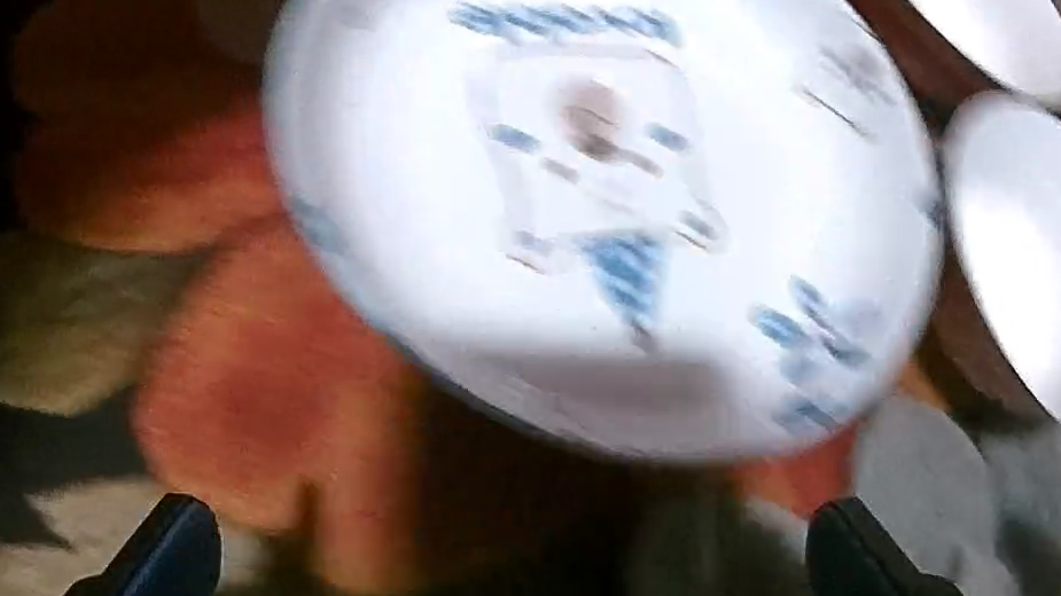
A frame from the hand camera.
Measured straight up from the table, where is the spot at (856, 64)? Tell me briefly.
Measured up from the table, the spot at (856, 64) is at 32mm.

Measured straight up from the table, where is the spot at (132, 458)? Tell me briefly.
Relative to the table, the height of the spot at (132, 458) is 0mm.

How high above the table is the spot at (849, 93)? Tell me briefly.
The spot at (849, 93) is 25mm above the table.

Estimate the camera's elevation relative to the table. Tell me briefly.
The camera is 175mm above the table.

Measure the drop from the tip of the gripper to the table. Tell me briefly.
The tool tip's height over the table is 42mm.

